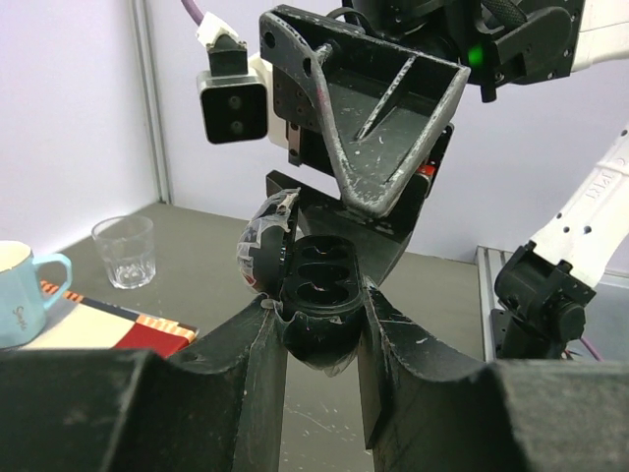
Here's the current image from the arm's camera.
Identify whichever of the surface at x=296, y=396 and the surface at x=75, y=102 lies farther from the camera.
the surface at x=75, y=102
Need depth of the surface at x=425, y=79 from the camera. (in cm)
around 16.1 cm
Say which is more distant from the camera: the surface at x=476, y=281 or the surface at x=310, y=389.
the surface at x=476, y=281
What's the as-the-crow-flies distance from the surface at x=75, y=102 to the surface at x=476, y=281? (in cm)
around 76.9 cm
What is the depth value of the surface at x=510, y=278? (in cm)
around 42.9 cm
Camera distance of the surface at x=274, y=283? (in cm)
around 12.0 cm
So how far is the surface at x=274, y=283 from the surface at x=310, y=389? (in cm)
around 35.0 cm
